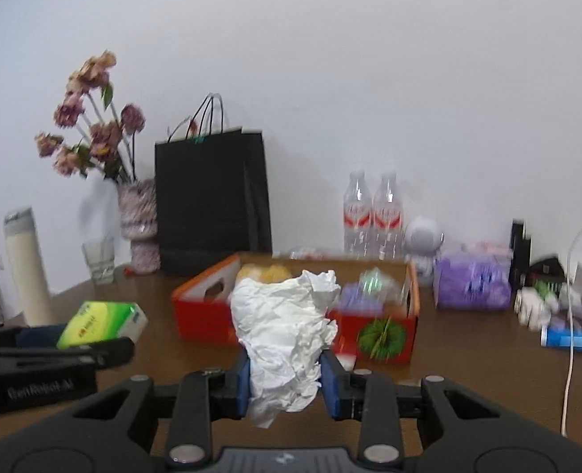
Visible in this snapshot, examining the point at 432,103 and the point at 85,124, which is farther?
the point at 85,124

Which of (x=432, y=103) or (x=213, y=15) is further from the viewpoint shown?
(x=213, y=15)

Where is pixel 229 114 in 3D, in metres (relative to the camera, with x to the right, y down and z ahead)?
(-0.146, -0.301, 0.763)

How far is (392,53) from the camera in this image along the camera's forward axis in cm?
62.3

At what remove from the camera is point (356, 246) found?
697 millimetres

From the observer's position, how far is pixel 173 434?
57mm

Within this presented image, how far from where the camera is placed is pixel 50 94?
0.939 m

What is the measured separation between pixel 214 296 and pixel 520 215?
661 mm

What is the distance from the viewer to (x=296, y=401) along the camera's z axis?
117 mm

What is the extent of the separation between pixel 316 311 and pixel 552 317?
1.670 feet

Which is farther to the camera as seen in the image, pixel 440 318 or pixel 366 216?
pixel 366 216

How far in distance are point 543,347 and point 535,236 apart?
1.157ft

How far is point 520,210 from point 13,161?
186.0cm

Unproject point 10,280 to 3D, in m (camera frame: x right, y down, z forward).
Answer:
(-1.488, 0.172, 1.275)

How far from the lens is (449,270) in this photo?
0.525 m

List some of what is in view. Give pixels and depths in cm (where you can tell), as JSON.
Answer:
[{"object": "glass", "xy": [99, 256]}, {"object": "purple pack", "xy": [472, 281], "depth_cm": 49.7}, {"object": "orange box", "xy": [205, 314], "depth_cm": 42.0}, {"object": "black paper bag", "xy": [212, 208], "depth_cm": 69.6}, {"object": "crumpled white paper", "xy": [285, 332], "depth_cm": 12.4}, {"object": "cream bottle", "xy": [28, 265], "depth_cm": 42.1}]

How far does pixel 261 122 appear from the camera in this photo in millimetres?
745

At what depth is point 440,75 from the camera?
60.4 cm
